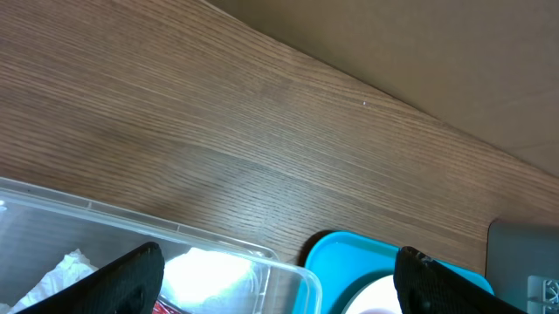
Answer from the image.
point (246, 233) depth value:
12.6 in
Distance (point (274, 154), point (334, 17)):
6.8 in
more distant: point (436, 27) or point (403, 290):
point (436, 27)
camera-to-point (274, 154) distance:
13.7 in
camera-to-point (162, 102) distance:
12.4 in
